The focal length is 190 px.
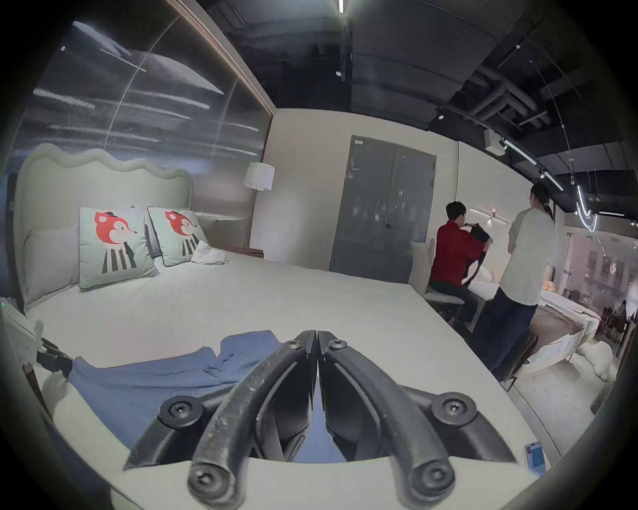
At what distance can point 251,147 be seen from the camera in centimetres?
235.0

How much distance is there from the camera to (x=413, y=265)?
1535 mm

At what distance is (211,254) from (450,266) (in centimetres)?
187.2

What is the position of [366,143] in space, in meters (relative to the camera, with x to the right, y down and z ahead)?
(0.729, -1.727, 2.537)

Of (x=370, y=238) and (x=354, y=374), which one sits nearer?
(x=354, y=374)

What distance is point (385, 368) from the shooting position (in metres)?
0.42

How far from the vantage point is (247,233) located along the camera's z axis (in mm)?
2773

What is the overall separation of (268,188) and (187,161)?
1.03m

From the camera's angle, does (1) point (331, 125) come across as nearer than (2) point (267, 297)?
No

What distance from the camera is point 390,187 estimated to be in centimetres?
260.9

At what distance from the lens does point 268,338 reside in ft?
1.58

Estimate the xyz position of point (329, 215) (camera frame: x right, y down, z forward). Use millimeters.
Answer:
(158, -592, 2773)

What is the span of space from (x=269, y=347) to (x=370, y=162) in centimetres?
284.8

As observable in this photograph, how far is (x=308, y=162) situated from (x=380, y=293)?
2374 mm

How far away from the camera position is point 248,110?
6.381 ft

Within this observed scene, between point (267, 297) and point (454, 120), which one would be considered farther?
point (454, 120)

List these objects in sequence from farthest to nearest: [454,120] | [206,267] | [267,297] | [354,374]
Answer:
[454,120] > [206,267] > [267,297] > [354,374]

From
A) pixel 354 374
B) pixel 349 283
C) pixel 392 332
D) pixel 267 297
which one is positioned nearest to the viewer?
pixel 354 374

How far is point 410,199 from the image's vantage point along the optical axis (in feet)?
8.53

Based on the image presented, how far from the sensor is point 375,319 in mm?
704

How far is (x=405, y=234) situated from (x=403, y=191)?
66.6 centimetres

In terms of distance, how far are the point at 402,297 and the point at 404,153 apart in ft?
8.25

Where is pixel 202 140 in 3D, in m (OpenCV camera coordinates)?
(-1.135, -1.123, 1.398)
